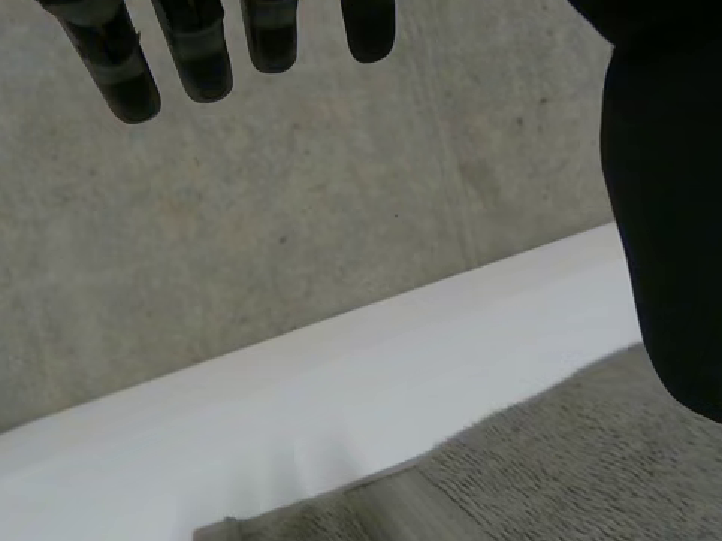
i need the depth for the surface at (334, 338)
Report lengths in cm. 58.7
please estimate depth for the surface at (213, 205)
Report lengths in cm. 62.8
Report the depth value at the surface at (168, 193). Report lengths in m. 0.617
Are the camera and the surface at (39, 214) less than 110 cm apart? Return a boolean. True
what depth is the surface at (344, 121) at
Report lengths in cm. 64.9
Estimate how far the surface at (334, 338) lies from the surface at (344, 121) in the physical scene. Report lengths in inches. 9.4
